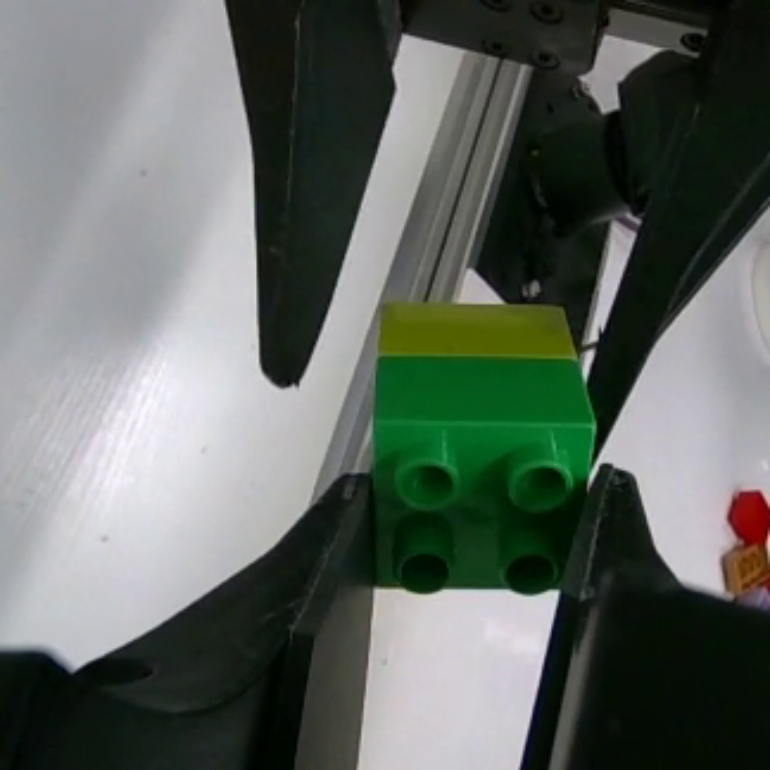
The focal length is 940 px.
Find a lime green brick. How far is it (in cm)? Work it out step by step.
Pixel: (417, 331)
Edges: (381, 328), (568, 333)
Span in the image = sqrt((568 - 381)^2 + (333 - 328)^2) = 187 px
Physical span ≈ 3.1 cm
Distance from the camera = focal length * physical span / span in the image = 940 * 3.1 / 187 = 15.6 cm
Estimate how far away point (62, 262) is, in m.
0.35
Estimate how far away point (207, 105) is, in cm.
41.0
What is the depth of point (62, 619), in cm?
33.2
